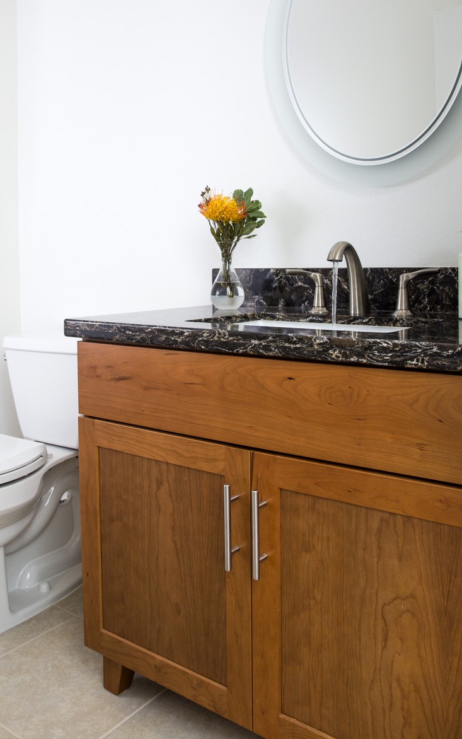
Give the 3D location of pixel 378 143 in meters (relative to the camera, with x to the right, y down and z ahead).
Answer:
(0.34, -0.52, 1.38)

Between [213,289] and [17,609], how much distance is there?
107cm

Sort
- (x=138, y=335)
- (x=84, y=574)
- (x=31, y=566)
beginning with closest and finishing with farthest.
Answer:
(x=138, y=335) < (x=84, y=574) < (x=31, y=566)

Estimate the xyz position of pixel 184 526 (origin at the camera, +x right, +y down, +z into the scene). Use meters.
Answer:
(-0.09, 0.30, 1.16)

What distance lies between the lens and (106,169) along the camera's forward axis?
1973mm

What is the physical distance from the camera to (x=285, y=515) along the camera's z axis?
1.01m

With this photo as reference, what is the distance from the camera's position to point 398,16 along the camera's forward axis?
132cm

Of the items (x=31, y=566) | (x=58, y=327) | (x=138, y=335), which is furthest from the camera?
(x=58, y=327)

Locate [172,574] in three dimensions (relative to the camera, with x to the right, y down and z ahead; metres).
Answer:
(-0.12, 0.40, 1.19)

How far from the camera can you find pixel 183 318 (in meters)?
1.29

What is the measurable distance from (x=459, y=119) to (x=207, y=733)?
4.62 ft

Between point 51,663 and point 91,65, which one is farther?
point 91,65

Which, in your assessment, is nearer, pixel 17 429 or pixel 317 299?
pixel 317 299

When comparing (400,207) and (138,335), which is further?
(400,207)

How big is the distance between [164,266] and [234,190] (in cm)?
38

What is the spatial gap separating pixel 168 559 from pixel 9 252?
1.51m

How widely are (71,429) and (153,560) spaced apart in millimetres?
751

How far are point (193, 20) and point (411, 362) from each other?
1360mm

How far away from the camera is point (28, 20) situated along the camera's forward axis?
2.13 m

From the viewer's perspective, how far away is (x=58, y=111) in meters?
2.09

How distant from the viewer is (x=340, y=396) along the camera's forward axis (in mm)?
913

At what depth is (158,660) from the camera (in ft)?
4.09

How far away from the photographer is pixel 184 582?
1.18 m
